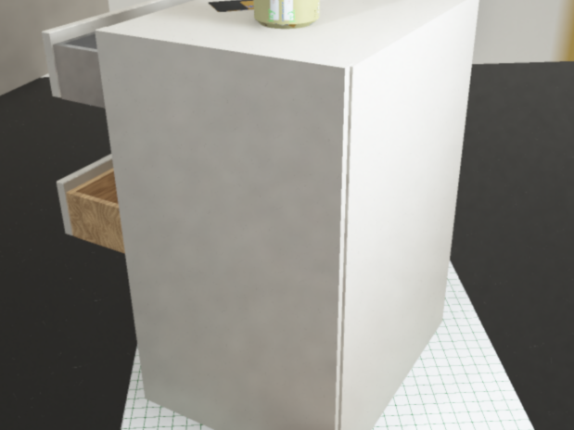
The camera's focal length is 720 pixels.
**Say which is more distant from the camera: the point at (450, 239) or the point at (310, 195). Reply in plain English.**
The more distant is the point at (450, 239).

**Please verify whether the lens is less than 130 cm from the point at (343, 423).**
yes

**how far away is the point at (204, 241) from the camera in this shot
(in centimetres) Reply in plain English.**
That's 76.2 cm.

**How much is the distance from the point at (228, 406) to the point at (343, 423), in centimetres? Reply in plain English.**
Just about 14.9 cm.

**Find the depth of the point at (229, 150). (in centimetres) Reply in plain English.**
Roughly 69.1 cm.

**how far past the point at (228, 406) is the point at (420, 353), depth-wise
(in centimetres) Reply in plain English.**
Close to 15.7 cm.

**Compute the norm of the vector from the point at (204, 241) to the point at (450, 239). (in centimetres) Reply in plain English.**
Around 40.4 cm, point to point.

